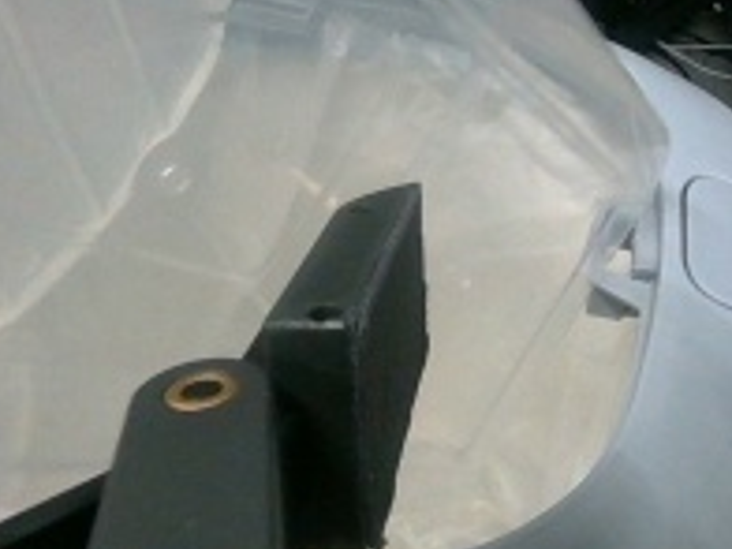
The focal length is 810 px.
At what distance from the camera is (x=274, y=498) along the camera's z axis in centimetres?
6.0

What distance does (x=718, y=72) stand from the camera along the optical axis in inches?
72.71

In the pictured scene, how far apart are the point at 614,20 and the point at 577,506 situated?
187.3 cm

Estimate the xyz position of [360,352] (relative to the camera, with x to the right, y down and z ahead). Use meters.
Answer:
(0.000, 0.007, 0.074)

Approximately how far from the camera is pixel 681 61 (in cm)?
189.2

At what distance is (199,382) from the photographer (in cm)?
7.5

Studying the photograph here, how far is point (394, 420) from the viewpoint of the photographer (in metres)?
0.087

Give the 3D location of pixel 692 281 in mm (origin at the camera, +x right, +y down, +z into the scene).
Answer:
(63, 2, 149)

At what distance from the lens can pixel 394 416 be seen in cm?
8.7

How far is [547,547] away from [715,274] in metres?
0.068

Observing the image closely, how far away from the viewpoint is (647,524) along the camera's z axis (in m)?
0.117

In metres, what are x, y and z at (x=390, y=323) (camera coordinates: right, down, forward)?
(0.003, 0.005, 0.085)

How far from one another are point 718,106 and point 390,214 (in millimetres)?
145

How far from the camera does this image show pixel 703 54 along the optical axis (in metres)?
1.906

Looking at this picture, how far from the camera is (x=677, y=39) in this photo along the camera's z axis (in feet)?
6.457
